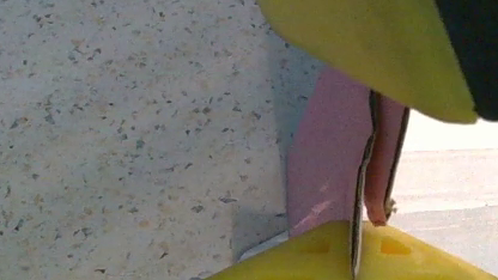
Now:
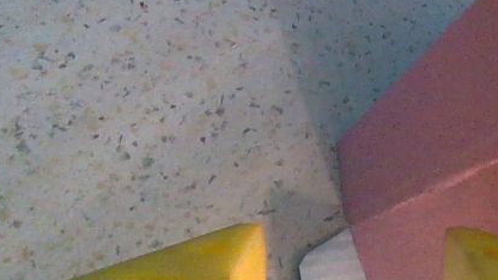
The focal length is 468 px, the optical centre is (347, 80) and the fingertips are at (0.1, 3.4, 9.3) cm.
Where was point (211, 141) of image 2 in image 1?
[194, 134]
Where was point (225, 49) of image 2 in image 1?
[222, 58]
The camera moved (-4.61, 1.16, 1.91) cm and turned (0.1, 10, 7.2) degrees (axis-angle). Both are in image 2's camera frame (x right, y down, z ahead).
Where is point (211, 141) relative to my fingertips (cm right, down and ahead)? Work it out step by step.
Same point in image 1: (194, 134)
Lens distortion: small
Corrected for the turn = (194, 134) rotated by (-0.1, -10, -7.2) degrees = (106, 165)
Shift in x = 106 - 211 = -105 px
Pixels from centre = 106 - 347 = -241 px
Depth = (focal length · move right - pixels from centre · move ahead) / shift = (468 · (-4.61) - (-241) · 1.91) / (-105) = (-2157.48 - (-460.31)) / (-105) = -1697.17 / (-105) = 16.2 cm
Right of the camera = (x - centre x) · depth / focal length = (211 - 347) · 16.2 / 468 = -4.7 cm
Down from the camera = (y - centre y) · depth / focal length = (141 - 80) · 16.2 / 468 = 2.1 cm
Offset = (right, down, depth) - fingertips = (-4.7, 2.1, 16.2) - (0.1, 3.4, 9.3) = (-4.8, -1.3, 6.9) cm
Would the fingertips close on that exact spot? no
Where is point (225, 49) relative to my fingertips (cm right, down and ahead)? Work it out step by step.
Same point in image 1: (222, 58)
Lens distortion: small
Corrected for the turn = (222, 58) rotated by (-0.1, -10, -7.2) degrees = (128, 80)
Shift in x = 128 - 225 = -97 px
Pixels from centre = 128 - 347 = -219 px
Depth = (focal length · move right - pixels from centre · move ahead) / shift = (468 · (-4.61) - (-219) · 1.91) / (-97) = (-2157.48 - (-418.29)) / (-97) = -1739.19 / (-97) = 17.9 cm
Right of the camera = (x - centre x) · depth / focal length = (225 - 347) · 17.9 / 468 = -4.7 cm
Down from the camera = (y - centre y) · depth / focal length = (49 - 80) · 17.9 / 468 = -1.2 cm
Offset = (right, down, depth) - fingertips = (-4.7, -1.2, 17.9) - (0.1, 3.4, 9.3) = (-4.8, -4.6, 8.6) cm
Would the fingertips close on that exact spot? no
